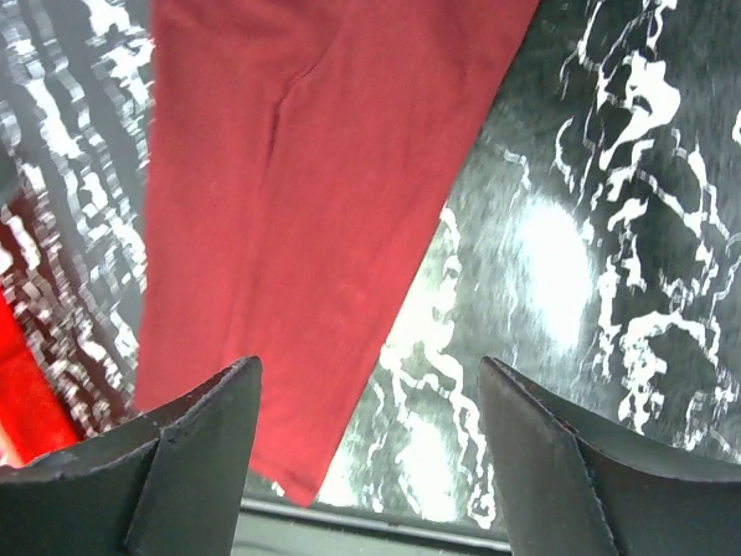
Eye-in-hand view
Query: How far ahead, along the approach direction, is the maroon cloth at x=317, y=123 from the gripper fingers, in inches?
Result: about 8.5 inches
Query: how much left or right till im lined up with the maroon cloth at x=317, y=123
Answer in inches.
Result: left: 1.4 inches
